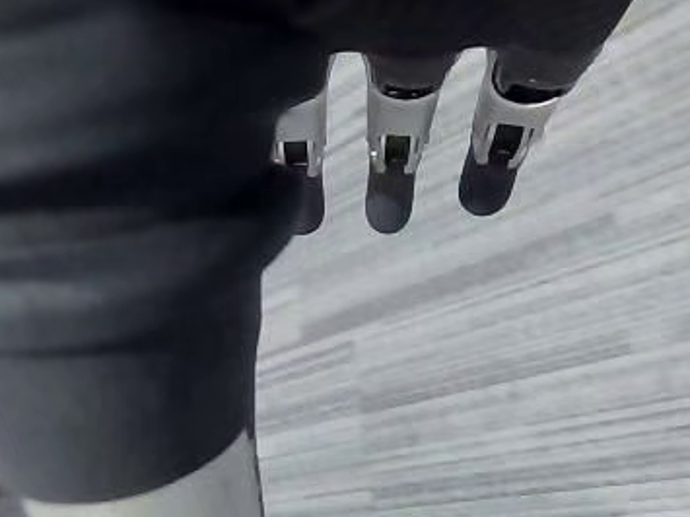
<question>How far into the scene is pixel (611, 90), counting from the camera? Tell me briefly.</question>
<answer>Approximately 64.2 cm.</answer>
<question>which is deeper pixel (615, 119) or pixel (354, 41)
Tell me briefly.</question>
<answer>Pixel (615, 119) is the farther one.</answer>
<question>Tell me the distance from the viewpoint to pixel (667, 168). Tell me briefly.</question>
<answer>Close to 58.4 cm.</answer>
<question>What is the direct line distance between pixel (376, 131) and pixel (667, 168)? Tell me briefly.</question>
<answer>~53.0 cm</answer>
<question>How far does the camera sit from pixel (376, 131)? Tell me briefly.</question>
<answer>The camera is 15.3 cm from pixel (376, 131).</answer>
